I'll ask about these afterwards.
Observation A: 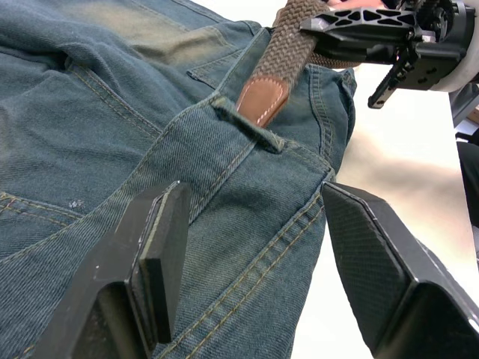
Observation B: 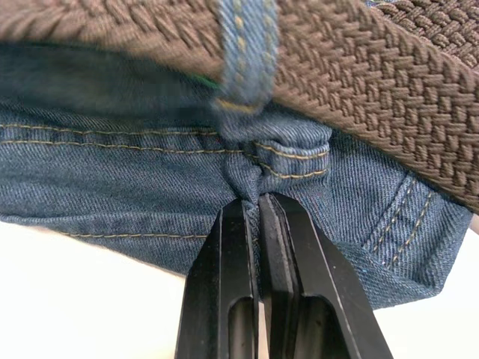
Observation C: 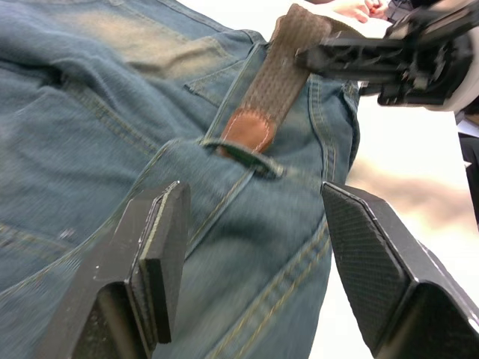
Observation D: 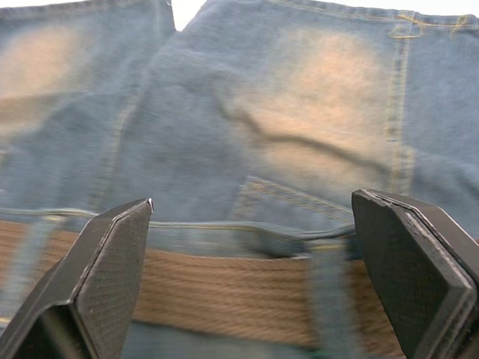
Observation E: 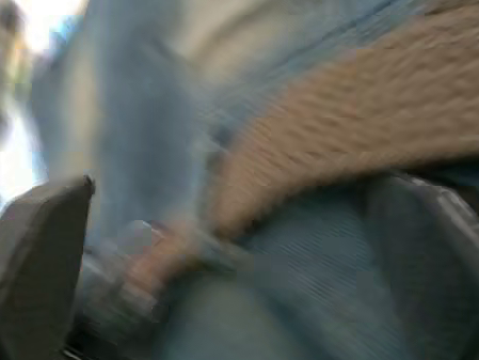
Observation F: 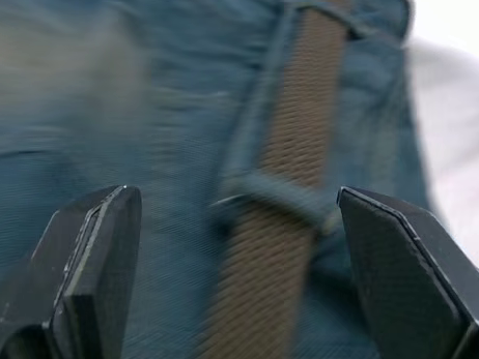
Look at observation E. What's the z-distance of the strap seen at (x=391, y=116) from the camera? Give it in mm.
88 mm
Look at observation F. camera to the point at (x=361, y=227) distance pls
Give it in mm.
86 mm
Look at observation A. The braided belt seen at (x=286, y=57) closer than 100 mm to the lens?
nope
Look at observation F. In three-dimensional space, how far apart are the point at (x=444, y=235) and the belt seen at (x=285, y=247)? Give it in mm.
110 mm
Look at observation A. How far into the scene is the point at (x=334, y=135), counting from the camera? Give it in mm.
243 mm
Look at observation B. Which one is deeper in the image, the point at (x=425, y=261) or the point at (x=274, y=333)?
the point at (x=425, y=261)
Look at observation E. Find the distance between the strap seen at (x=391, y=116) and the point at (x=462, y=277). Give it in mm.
36 mm
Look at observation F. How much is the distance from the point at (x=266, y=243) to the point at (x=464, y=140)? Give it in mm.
216 mm
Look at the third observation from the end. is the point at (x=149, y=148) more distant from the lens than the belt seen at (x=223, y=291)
yep
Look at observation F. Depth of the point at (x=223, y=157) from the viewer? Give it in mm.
219 mm
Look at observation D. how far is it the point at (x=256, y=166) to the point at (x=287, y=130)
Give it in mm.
30 mm
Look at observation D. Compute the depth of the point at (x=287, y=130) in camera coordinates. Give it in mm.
175 mm
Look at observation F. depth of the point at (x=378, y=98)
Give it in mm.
281 mm
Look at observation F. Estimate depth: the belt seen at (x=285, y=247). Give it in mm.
177 mm
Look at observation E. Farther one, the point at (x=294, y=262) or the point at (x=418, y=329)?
the point at (x=294, y=262)
